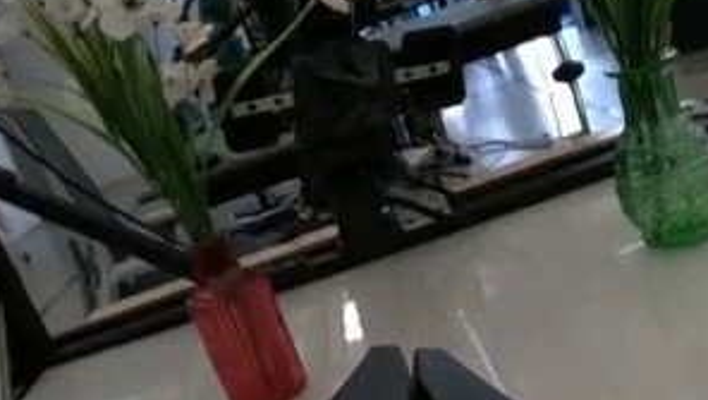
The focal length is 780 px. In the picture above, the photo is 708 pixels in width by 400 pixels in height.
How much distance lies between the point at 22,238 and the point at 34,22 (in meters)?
0.386

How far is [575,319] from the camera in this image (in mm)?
510

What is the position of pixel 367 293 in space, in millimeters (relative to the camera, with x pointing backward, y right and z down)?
(-687, 11, 83)

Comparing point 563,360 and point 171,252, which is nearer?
point 563,360

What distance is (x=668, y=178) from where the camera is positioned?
0.539 meters

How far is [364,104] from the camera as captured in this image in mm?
570

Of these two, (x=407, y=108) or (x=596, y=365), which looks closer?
(x=596, y=365)

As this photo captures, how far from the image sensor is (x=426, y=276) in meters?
0.676

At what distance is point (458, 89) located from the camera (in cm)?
61.2

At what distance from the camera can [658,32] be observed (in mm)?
526

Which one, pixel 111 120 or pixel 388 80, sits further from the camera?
pixel 388 80

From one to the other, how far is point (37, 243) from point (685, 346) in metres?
0.630

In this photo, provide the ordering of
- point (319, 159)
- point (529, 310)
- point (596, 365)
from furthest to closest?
1. point (319, 159)
2. point (529, 310)
3. point (596, 365)

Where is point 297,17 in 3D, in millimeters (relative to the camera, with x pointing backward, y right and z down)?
(-575, -41, -132)

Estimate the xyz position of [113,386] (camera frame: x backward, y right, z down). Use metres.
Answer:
(-0.682, -0.215, 0.167)

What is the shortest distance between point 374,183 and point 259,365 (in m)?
0.265

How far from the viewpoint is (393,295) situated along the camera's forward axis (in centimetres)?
66.0

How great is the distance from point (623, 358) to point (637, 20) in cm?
22.3

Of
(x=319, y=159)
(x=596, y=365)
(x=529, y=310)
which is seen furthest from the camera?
(x=319, y=159)

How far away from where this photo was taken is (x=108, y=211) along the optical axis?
0.741 meters

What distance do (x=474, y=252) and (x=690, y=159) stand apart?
211 mm

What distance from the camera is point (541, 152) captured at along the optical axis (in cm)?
87.9

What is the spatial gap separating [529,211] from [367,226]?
6.15 inches
